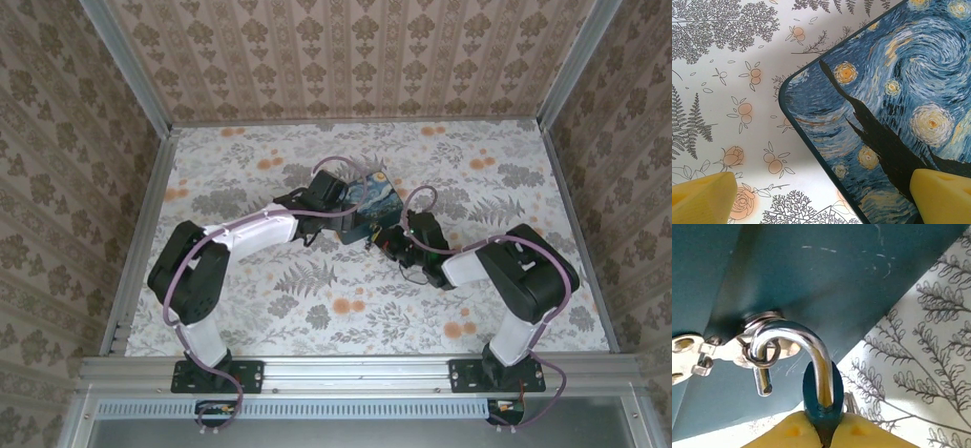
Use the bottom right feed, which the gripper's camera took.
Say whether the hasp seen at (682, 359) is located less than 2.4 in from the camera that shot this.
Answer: no
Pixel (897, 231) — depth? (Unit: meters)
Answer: It's 0.072 m away.
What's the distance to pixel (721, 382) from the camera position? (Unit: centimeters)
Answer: Close to 10.7 cm.
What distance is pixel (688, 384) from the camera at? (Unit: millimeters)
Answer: Looks like 100 mm.
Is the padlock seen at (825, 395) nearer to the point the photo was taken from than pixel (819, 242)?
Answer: no
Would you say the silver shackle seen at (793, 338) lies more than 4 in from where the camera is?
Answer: no
